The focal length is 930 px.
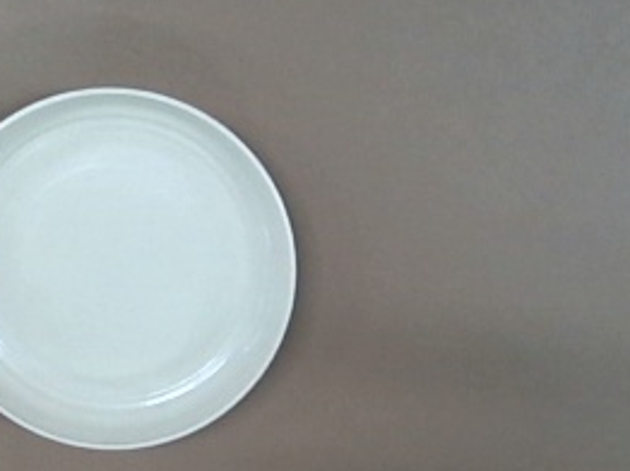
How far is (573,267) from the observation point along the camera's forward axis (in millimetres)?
554

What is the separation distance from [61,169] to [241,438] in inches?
7.37

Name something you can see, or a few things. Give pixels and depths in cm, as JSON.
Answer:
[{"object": "beige plate", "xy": [111, 267], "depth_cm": 50.9}]

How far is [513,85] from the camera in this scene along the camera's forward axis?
0.533 meters

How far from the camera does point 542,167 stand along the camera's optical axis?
0.543 meters

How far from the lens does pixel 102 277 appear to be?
1.671 feet

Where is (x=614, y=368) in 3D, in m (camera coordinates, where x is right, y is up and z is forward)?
(0.171, -0.079, 0.568)

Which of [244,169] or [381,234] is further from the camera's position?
[381,234]

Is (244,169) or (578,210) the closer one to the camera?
(244,169)

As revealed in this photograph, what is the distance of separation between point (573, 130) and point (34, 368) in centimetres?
32.5

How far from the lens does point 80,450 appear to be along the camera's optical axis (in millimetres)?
527

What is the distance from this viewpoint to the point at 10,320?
0.503 meters

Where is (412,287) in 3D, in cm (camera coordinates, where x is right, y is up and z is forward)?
(5.3, -3.0, 54.2)

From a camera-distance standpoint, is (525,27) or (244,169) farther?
(525,27)

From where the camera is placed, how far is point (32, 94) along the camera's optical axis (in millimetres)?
493

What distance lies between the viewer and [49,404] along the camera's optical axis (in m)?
0.507

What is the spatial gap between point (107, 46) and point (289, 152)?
0.113 m

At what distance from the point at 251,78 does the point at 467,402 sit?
0.225 meters
